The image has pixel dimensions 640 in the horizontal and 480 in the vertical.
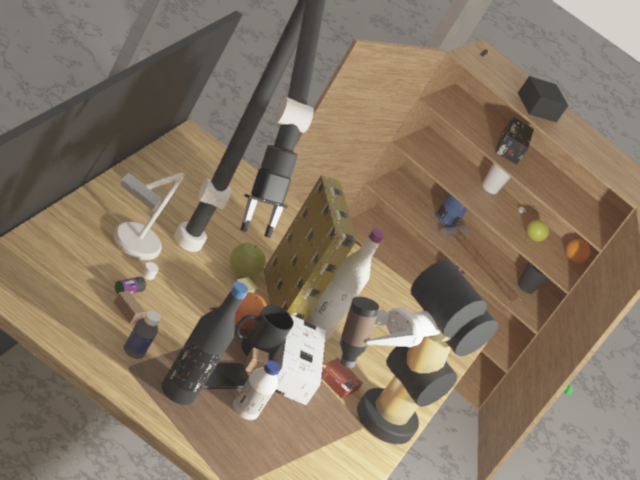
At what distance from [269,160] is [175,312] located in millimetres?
496

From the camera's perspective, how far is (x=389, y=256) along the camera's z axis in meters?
4.60

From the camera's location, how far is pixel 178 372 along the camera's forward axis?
2967mm

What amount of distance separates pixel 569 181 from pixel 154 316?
5.832 ft

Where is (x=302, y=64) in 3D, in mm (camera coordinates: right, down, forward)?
(-35, -347, 2959)

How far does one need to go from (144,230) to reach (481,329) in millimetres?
803

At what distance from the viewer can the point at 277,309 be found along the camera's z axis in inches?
126.79

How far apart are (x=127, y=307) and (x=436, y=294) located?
65.2 centimetres

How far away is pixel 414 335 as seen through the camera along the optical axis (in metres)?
2.90

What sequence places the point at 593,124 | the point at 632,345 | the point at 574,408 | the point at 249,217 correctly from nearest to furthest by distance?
the point at 249,217 < the point at 574,408 < the point at 632,345 < the point at 593,124

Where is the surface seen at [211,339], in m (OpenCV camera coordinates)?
(-0.211, 0.193, 2.901)

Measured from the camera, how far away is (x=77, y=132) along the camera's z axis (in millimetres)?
3144

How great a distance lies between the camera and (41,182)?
3152mm

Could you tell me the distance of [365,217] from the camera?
4.70 meters

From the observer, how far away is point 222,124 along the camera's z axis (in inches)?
199.24

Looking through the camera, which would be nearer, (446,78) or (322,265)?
(322,265)

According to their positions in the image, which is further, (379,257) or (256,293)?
(379,257)
